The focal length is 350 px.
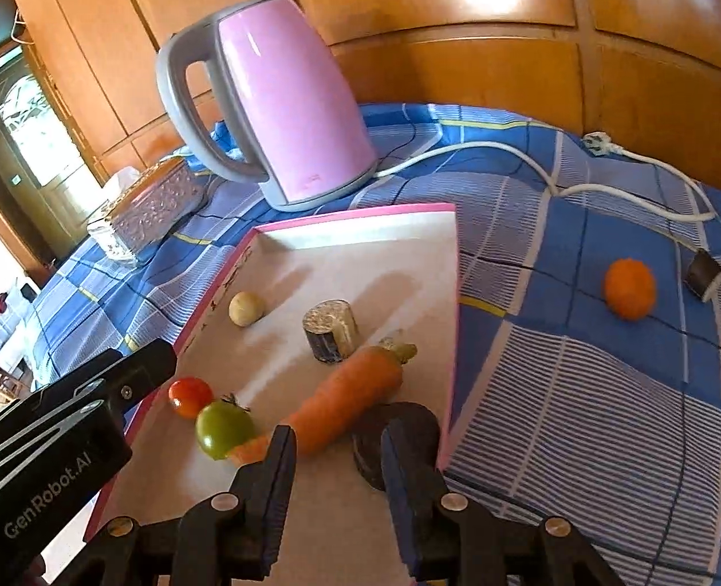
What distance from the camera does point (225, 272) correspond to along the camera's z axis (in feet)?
0.93

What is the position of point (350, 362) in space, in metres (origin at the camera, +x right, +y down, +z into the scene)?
(-0.005, 0.036, 0.179)

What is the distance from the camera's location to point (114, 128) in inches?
33.23

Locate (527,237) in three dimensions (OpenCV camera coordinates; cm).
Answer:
(13.4, -4.8, 26.0)

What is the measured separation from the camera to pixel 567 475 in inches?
5.24

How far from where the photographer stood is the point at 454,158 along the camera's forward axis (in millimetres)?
368

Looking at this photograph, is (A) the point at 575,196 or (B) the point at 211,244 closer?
(A) the point at 575,196

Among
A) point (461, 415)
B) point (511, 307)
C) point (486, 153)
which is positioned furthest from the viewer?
point (486, 153)

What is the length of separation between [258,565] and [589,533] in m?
0.15

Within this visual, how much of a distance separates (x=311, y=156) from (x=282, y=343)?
20.2 cm

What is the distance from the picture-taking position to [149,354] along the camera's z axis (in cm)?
12.9

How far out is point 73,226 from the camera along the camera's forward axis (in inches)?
108.22

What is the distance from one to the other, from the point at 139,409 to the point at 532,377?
245 millimetres

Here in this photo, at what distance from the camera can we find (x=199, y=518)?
0.198 feet

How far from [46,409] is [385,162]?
40.8cm

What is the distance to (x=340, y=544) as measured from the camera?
0.438ft

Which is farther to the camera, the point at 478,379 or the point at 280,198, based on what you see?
the point at 280,198
